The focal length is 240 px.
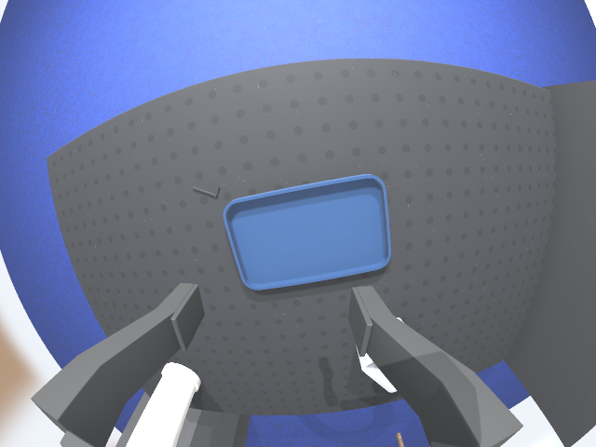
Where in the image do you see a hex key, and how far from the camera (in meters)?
(208, 193), 0.296 meters

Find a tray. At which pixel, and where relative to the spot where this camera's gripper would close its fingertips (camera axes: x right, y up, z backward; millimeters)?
[310,232], offset (28, 28, -196)

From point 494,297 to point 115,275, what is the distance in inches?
28.71

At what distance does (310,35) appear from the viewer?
3.142 feet

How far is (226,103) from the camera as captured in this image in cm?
26.5

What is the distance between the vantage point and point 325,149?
0.921ft

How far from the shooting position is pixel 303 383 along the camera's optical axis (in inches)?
15.80

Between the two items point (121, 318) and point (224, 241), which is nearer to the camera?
point (224, 241)

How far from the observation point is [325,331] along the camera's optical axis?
0.359 metres

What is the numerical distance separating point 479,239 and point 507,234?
0.256ft

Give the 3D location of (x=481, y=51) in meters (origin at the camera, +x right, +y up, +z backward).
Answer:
(1.172, 1.095, -0.901)

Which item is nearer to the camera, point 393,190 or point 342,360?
point 393,190

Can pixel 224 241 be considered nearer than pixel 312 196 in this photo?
No

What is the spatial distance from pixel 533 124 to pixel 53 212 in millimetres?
2699

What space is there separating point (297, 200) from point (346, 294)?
15.9 cm

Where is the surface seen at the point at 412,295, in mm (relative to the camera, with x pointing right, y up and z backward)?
(183, -116, -339)

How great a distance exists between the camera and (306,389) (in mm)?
408

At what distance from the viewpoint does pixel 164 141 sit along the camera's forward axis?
278 mm

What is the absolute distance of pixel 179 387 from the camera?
0.351 metres
